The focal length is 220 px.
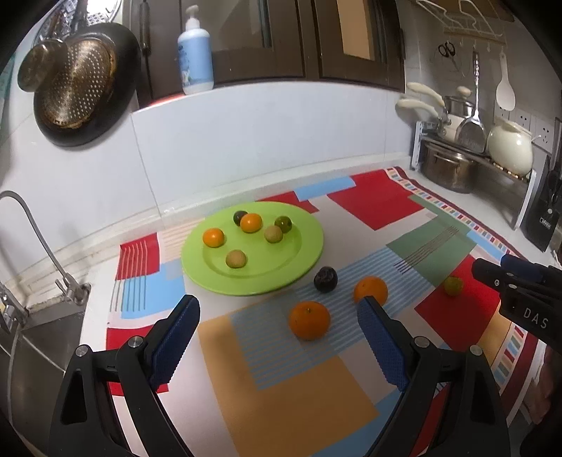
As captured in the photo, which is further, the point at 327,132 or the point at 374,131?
the point at 374,131

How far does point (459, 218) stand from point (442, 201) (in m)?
0.08

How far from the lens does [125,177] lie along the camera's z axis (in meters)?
0.30

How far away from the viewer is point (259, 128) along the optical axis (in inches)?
14.43

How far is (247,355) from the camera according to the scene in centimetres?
19.7

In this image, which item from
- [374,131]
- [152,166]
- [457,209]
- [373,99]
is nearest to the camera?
[152,166]

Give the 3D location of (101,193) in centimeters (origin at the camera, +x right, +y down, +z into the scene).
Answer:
(-32.7, -8.4, 29.3)

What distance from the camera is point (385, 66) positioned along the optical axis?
43.4cm

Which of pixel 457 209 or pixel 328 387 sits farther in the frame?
pixel 457 209

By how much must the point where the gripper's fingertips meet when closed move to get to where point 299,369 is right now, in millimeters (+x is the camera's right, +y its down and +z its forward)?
(20, 91, 50)

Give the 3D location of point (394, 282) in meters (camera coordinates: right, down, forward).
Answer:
(0.153, 0.058, 0.252)

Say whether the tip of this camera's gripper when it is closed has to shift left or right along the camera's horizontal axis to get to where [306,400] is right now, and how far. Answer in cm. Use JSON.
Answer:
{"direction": "right", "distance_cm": 2.6}

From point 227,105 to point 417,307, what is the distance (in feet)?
1.39

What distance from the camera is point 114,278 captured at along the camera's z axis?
0.918 feet

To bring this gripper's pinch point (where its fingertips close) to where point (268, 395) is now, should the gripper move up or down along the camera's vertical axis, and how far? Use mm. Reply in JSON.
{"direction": "down", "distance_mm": 110}

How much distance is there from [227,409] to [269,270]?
0.595 feet

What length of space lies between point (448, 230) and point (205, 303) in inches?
17.38

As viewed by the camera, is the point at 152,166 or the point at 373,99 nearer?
the point at 152,166

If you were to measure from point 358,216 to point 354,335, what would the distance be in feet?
0.79

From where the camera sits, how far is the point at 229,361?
191mm

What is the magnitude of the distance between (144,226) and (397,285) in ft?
1.42

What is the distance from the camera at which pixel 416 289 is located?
23.6 cm

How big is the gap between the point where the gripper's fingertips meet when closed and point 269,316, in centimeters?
11.8

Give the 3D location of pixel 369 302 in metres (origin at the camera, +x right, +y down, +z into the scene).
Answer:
(0.046, 0.032, 0.100)

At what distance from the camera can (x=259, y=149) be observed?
39.2 centimetres

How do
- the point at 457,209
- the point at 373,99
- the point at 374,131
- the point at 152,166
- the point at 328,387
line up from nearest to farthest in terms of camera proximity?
the point at 328,387 → the point at 152,166 → the point at 457,209 → the point at 373,99 → the point at 374,131

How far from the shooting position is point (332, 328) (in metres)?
0.21
